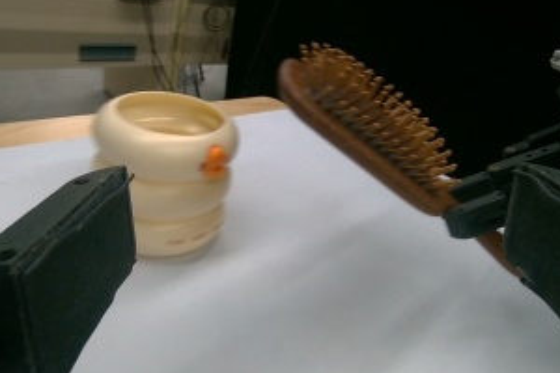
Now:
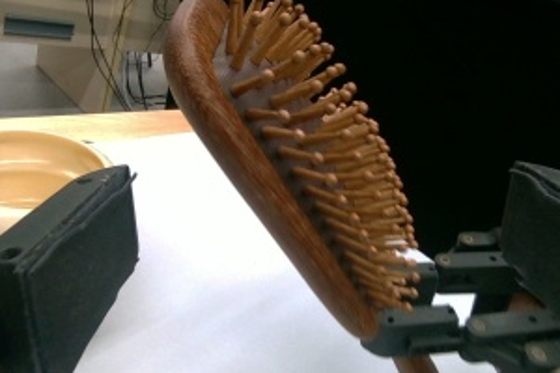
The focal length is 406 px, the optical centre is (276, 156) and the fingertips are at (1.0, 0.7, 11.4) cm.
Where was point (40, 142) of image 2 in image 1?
[165, 103]
